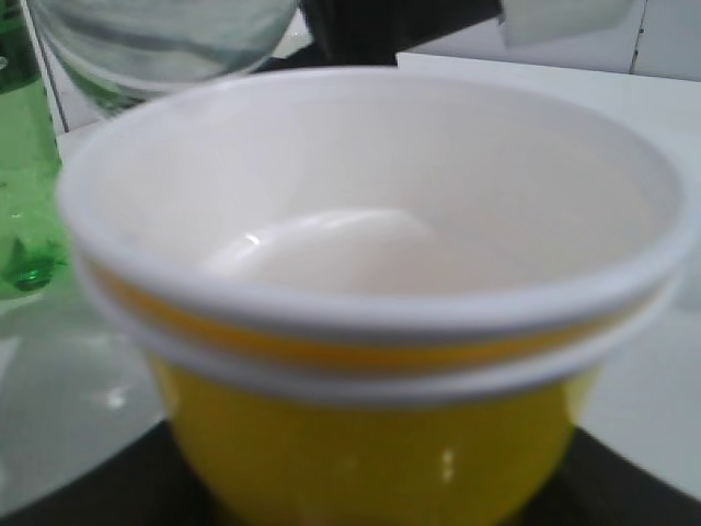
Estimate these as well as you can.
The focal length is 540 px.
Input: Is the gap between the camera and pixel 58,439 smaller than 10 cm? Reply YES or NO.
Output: NO
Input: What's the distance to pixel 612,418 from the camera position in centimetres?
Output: 18.8 cm
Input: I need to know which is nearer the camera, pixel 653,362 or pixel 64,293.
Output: pixel 653,362
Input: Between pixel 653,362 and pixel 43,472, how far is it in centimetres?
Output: 22.0 cm
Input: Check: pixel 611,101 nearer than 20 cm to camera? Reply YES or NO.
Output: NO
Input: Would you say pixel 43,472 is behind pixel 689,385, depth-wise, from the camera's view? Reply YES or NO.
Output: NO
